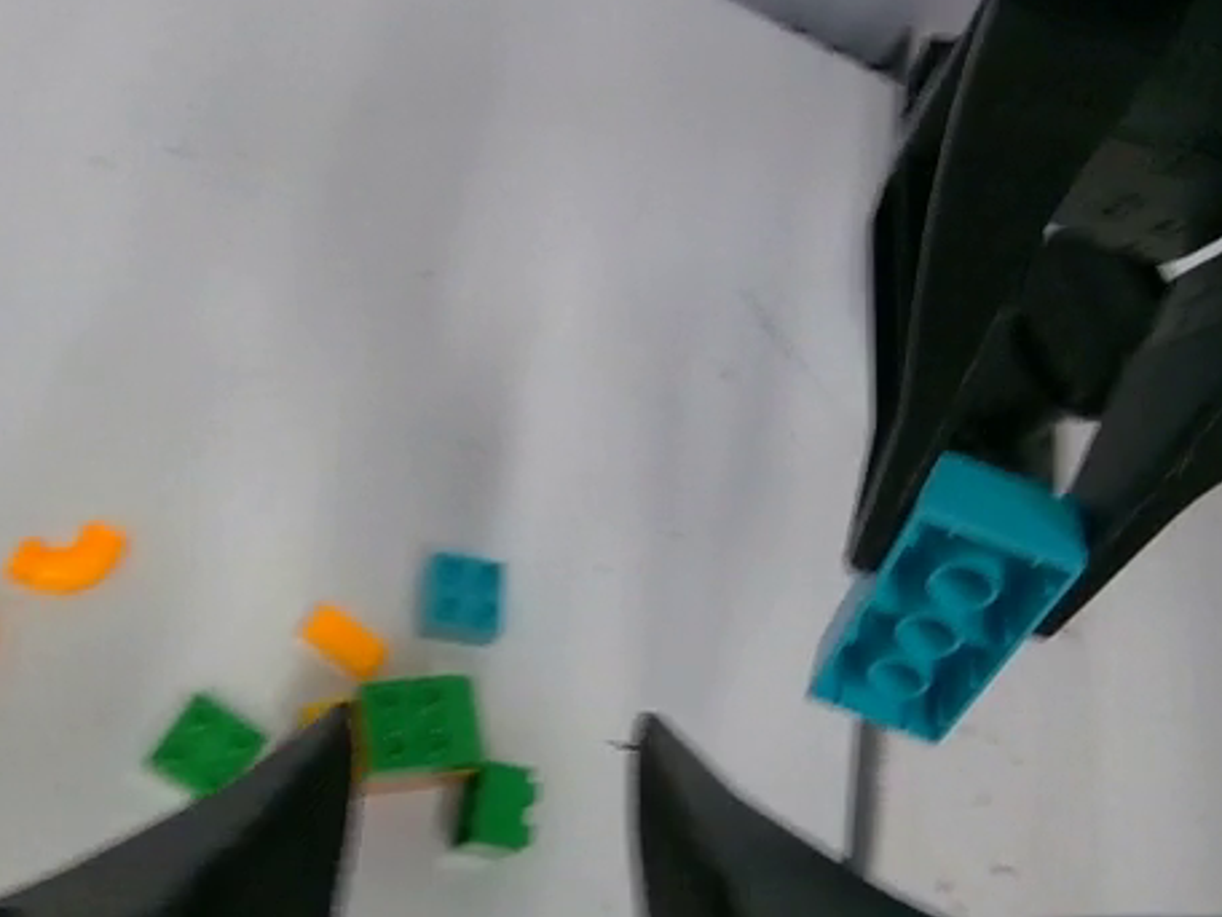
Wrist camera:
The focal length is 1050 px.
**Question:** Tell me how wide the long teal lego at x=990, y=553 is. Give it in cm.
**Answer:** 3

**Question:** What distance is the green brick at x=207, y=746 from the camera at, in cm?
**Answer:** 37

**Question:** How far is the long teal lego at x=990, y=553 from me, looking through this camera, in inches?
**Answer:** 8

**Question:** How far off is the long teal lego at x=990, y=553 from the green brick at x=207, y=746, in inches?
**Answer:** 11

